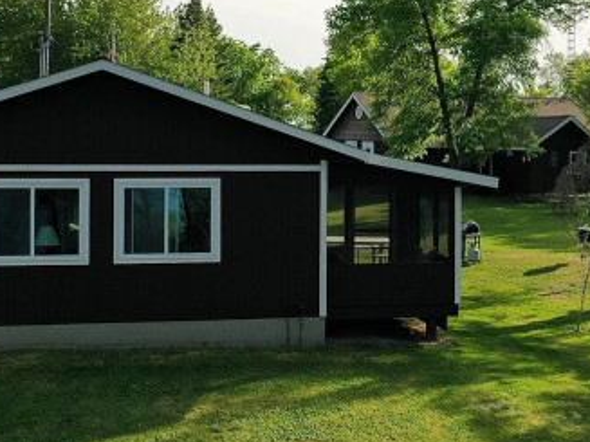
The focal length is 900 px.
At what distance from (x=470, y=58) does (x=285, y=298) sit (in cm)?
2266

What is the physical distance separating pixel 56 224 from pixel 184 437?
4556mm

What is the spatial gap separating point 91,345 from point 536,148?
28.8 m

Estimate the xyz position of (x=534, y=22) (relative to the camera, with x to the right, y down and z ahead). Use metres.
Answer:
(9.27, -7.65, 33.77)

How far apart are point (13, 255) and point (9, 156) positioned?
148 cm

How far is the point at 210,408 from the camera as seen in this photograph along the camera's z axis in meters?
11.8

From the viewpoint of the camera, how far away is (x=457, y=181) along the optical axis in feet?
48.2

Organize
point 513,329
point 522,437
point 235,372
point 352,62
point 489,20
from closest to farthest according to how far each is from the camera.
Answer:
point 522,437 < point 235,372 < point 513,329 < point 489,20 < point 352,62

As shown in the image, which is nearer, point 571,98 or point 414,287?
point 414,287

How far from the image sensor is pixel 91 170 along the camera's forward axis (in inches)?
545

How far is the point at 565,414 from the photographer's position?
1204 centimetres

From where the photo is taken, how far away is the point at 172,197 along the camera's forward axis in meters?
14.1

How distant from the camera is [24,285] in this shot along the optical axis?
13.9 m

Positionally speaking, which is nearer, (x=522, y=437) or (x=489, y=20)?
(x=522, y=437)

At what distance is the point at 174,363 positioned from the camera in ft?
44.6

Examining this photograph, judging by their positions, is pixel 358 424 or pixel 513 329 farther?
pixel 513 329

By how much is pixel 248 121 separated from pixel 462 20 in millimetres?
23975

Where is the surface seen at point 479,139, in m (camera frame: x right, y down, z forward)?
(7.18, -3.17, 34.57)

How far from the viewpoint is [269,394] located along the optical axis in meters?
12.4

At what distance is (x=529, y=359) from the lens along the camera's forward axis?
580 inches

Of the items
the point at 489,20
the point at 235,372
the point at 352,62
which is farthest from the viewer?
the point at 352,62

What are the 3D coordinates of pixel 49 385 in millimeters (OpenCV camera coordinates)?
(-3281, 2181, 12583)

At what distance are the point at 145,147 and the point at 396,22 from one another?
22551 millimetres
